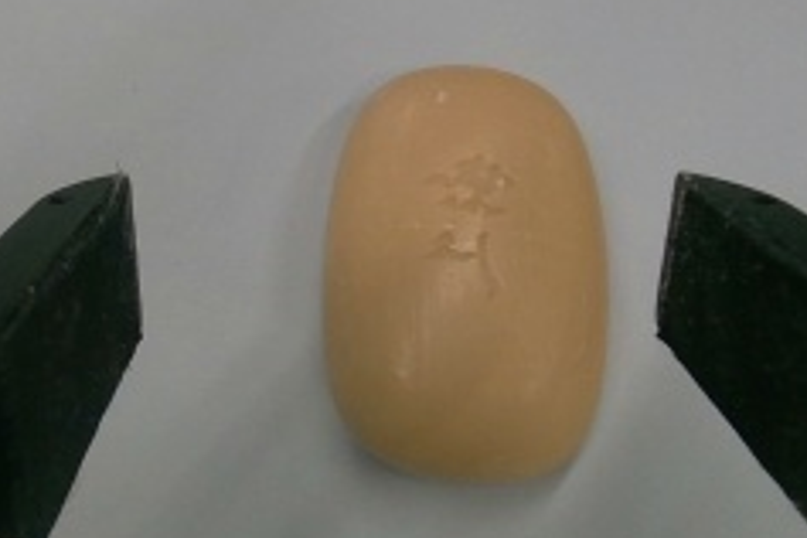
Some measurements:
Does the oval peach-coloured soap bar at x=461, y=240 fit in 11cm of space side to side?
yes
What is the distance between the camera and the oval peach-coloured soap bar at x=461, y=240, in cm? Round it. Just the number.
15
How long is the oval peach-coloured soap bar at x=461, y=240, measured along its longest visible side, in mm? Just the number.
87
